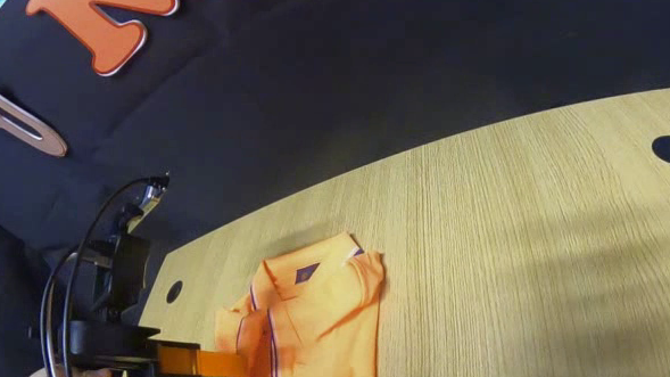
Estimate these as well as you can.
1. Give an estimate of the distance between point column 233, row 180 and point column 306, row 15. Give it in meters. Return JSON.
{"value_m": 0.350}
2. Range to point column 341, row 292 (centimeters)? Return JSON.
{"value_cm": 34.3}
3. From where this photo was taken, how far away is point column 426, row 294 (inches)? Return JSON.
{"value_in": 12.6}
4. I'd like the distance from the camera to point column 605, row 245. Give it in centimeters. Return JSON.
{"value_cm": 24.5}
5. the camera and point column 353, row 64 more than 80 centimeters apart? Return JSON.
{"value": false}
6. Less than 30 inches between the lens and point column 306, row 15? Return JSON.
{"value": true}
